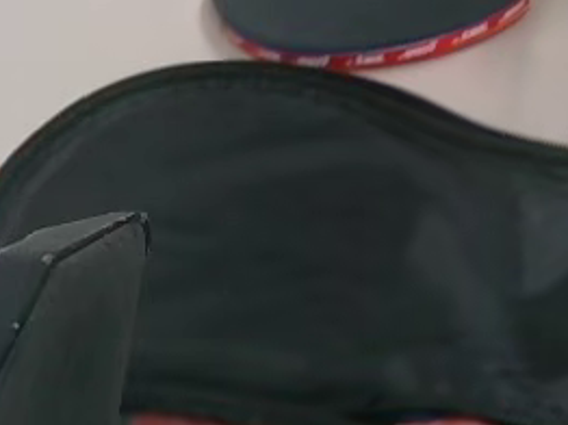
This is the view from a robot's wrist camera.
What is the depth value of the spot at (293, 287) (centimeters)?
roughly 28.9 centimetres

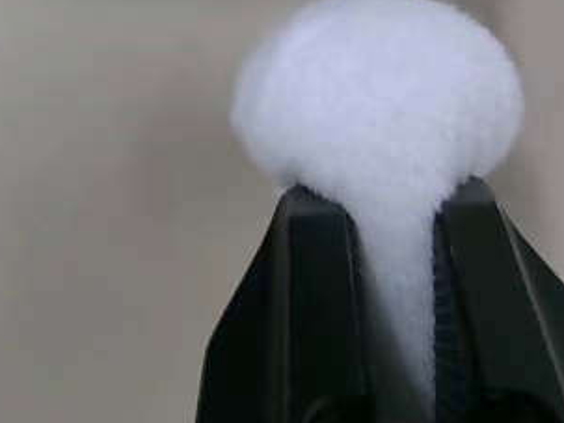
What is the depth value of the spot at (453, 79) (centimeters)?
roughly 8.2 centimetres

